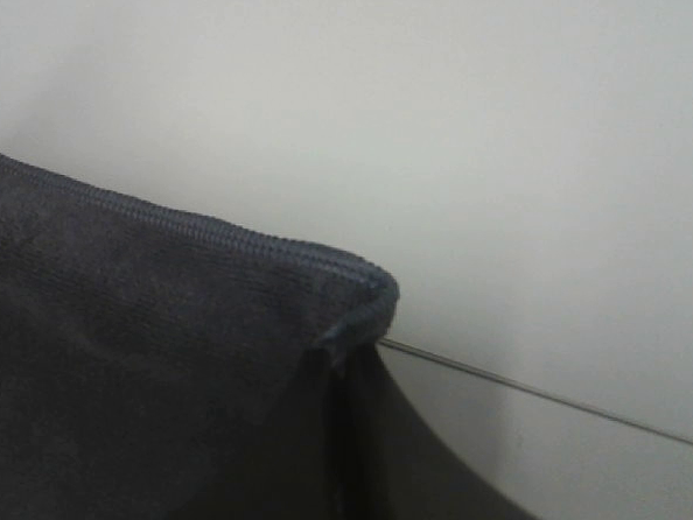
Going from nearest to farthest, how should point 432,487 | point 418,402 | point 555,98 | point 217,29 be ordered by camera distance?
point 432,487 → point 418,402 → point 555,98 → point 217,29

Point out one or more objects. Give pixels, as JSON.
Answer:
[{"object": "towel", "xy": [139, 364]}]

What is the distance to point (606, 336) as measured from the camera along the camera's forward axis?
0.241 m

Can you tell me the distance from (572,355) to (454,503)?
0.188 meters

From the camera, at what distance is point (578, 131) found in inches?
11.23

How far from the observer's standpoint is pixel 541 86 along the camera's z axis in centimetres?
29.9

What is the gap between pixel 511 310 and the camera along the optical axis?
24.9cm

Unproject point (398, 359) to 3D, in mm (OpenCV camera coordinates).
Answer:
(22, 41, 245)

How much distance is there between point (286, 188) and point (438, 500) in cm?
23.3

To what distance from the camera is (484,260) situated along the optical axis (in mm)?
261

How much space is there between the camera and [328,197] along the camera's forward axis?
28.4cm

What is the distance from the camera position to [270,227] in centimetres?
28.0

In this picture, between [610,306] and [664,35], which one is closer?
[610,306]

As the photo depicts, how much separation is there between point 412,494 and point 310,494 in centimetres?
1.2

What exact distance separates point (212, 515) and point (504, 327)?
0.654 feet

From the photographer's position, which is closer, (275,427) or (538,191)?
(275,427)

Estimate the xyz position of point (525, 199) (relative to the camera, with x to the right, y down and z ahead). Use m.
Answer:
(0.083, -0.028, 0.272)

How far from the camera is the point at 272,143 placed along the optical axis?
0.992 feet
